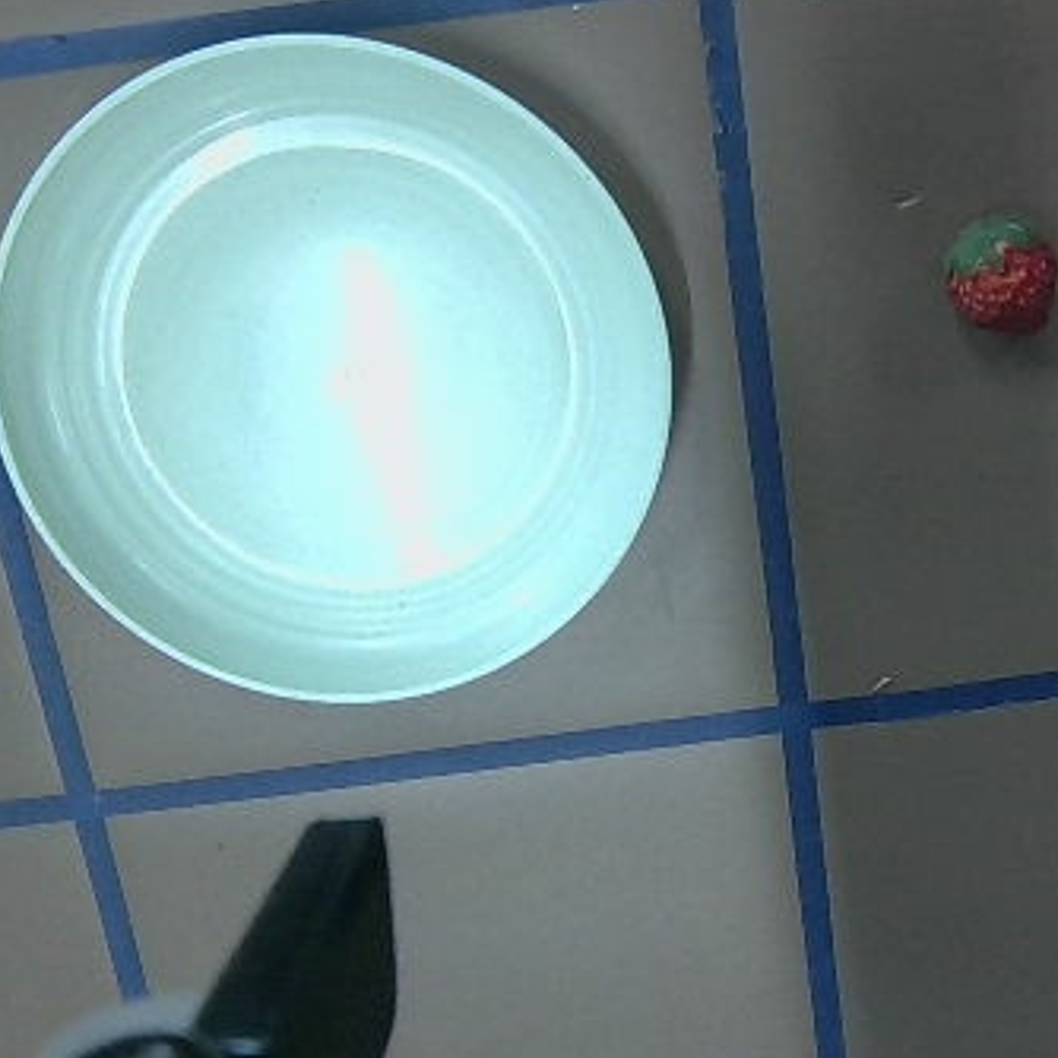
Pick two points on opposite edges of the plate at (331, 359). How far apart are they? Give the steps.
Actual span ≈ 19.7 cm
Edge pixels: (327, 36), (327, 698)
Span in the image = 698 - 36 = 662 px
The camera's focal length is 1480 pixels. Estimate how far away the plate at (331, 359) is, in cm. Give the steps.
Depth = focal length × actual span / span in the image = 1480 × 19.7 / 662 = 44.0 cm
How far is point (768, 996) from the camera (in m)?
0.522
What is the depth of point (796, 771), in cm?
49.7
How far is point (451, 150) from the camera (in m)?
0.425
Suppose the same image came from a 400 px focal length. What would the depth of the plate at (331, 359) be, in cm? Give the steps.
Depth = focal length × actual span / span in the image = 400 × 19.7 / 662 = 11.9 cm
